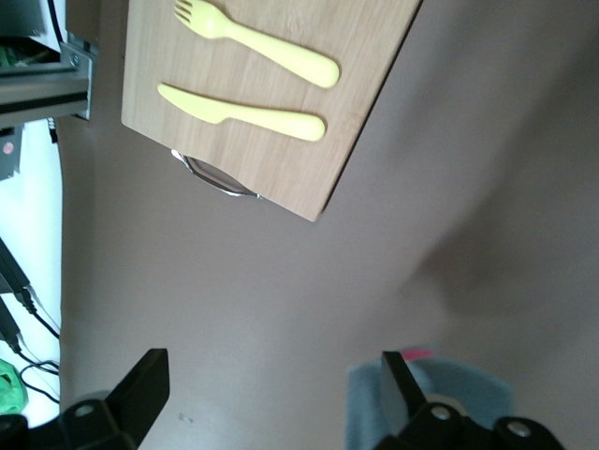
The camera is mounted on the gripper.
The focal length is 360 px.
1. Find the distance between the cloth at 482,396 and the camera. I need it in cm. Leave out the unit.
22.2
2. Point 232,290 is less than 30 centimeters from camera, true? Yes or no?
No
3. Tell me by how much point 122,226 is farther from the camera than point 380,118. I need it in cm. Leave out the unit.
16.1
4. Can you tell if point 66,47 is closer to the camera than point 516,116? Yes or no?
No
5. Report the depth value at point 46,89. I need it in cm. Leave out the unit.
35.2
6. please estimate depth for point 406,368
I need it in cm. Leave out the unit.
13.0
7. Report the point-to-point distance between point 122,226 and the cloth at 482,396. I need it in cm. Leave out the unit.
44.5
